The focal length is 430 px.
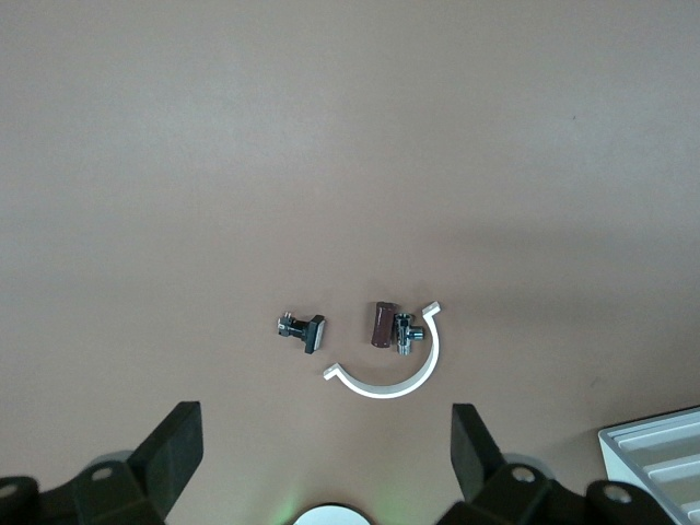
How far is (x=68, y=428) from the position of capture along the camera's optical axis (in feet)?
2.266

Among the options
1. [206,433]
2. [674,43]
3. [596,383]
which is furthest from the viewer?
[206,433]

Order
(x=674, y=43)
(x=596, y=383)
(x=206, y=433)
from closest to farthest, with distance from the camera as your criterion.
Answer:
1. (x=674, y=43)
2. (x=596, y=383)
3. (x=206, y=433)

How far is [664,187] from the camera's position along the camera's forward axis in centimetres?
56.7

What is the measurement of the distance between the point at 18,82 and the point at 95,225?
0.212 meters

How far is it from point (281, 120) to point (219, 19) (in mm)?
149

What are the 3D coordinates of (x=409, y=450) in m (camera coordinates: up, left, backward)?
(-0.291, -0.089, -0.672)

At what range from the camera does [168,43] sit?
1.823ft

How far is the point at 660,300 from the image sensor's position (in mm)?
600

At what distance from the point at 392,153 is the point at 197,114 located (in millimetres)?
270

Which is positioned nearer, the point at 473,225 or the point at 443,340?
the point at 473,225

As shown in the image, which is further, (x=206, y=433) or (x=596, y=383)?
(x=206, y=433)

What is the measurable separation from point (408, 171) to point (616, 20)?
314 mm

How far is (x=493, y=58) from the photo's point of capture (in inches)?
21.31

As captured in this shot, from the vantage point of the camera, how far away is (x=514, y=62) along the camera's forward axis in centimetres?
54.1

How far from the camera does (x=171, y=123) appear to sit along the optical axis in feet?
1.895

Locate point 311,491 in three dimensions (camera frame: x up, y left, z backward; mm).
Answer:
(-371, 70, -697)

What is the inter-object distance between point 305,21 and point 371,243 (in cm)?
30.2

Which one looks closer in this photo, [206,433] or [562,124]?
[562,124]

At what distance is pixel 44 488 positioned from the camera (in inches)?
28.30

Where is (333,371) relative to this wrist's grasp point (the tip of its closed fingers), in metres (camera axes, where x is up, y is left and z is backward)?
(-0.092, 0.020, -0.464)

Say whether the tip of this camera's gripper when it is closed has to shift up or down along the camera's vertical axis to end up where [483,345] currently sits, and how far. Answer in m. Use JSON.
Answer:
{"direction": "down", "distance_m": 0.053}

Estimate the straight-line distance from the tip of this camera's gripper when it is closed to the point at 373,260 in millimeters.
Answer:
450

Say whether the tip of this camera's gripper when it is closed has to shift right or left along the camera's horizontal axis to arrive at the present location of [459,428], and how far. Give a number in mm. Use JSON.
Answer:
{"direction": "right", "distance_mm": 45}

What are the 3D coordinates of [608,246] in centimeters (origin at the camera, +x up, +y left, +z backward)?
(2.9, -35.6, -58.7)

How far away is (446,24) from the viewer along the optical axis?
535 millimetres

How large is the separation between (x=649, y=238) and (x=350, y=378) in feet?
1.530
